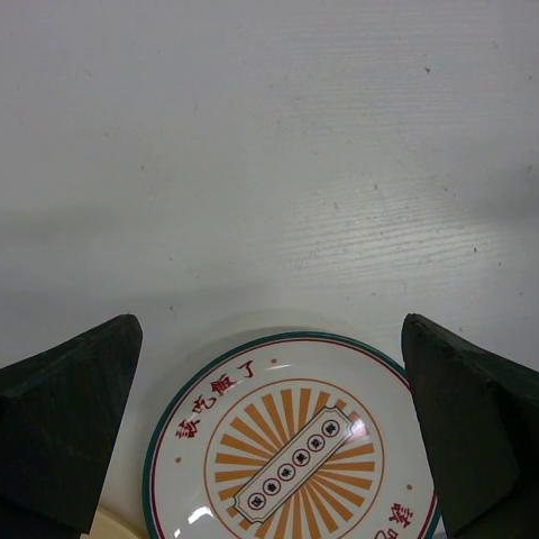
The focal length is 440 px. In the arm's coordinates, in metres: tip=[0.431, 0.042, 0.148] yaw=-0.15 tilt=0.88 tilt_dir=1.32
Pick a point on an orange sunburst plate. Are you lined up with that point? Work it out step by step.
Orange sunburst plate: at (293, 449)
Where the gripper would land, going straight down: (251, 297)
Error right in the image ≈ 0.028 m
Error up in the image ≈ -0.104 m
Image right, in the arm's axes = (cos(yaw), sin(yaw)) = (cos(-0.15), sin(-0.15)) = (0.989, -0.149)
Image up, in the arm's axes = (-sin(yaw), cos(yaw)) = (0.149, 0.989)
Move = error right * image right + error up * image up = 0.028 * (0.989, -0.149) + (-0.104) * (0.149, 0.989) = (0.012, -0.107) m
Goal = tip + move = (0.431, 0.042) + (0.012, -0.107) = (0.443, -0.065) m
Length of the move = sqrt(0.012^2 + (-0.107)^2) = 0.108 m
Lined up (within 0.02 m)? 0.108 >= 0.02, so no
